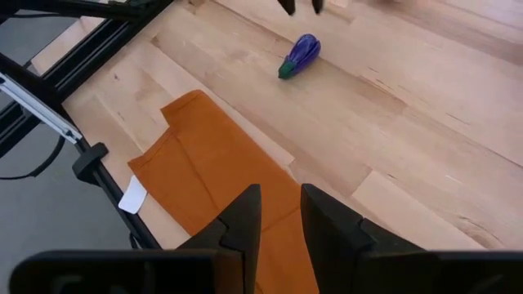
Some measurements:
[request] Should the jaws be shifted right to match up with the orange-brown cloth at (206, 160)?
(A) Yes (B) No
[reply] B
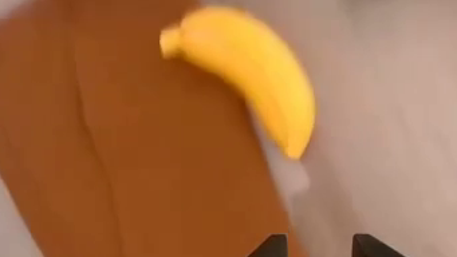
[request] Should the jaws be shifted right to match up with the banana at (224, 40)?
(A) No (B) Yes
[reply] A
